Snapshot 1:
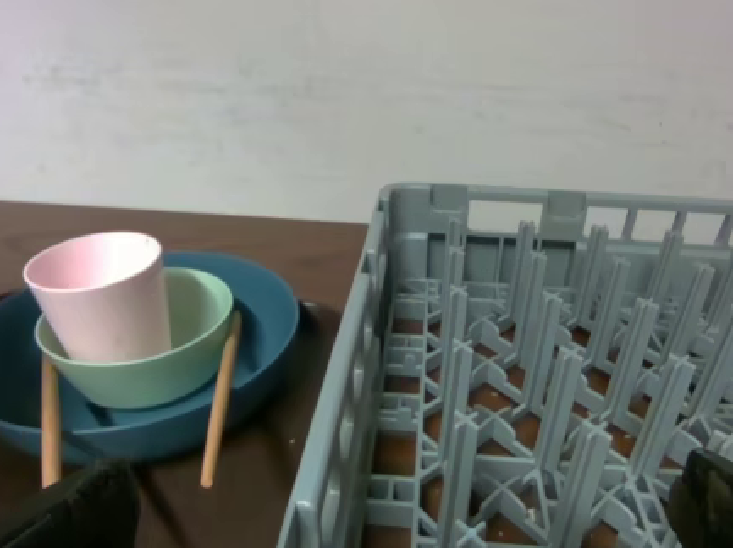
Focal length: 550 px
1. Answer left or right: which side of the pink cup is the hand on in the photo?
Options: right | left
right
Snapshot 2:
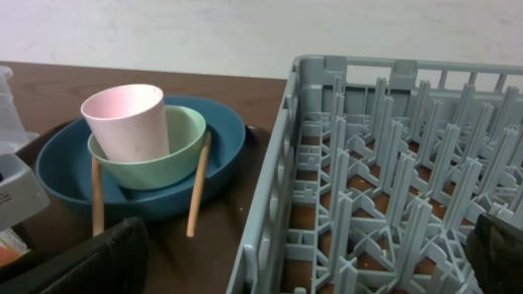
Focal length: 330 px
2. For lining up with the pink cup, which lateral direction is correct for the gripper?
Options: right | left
left
